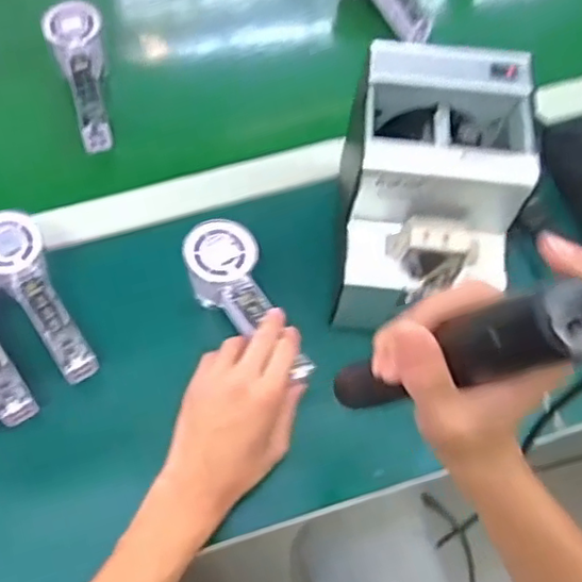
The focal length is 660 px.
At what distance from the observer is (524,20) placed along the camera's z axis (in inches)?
64.70

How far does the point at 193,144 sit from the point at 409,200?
78.0 cm

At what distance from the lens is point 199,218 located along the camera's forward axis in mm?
608

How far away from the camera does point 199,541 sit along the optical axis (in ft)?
1.403

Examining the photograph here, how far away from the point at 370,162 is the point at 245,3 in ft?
1.867

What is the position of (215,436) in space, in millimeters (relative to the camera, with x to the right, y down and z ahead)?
(-55, 106, 457)

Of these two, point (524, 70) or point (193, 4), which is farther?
point (193, 4)

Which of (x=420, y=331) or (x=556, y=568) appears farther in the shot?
(x=556, y=568)

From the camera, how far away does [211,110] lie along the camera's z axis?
117.5 cm

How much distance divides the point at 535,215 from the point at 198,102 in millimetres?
709

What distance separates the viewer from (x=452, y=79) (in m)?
0.532

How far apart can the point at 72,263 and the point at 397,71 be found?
0.318 meters

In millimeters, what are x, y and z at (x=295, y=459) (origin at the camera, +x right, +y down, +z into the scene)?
(3, 147, 557)

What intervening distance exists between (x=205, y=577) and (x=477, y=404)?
1.125 meters

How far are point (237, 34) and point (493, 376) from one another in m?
0.604

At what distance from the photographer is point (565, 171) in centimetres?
65.6

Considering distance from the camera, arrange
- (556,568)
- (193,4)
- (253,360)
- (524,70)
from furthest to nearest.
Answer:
(193,4)
(524,70)
(253,360)
(556,568)

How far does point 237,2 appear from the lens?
3.139 feet

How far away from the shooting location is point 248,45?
0.798 m

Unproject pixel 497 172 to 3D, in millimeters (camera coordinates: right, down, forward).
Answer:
(141, -79, 484)

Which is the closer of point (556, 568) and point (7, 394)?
point (556, 568)

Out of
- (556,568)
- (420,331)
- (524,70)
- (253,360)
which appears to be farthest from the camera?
(524,70)

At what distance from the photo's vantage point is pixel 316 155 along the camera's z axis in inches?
25.69
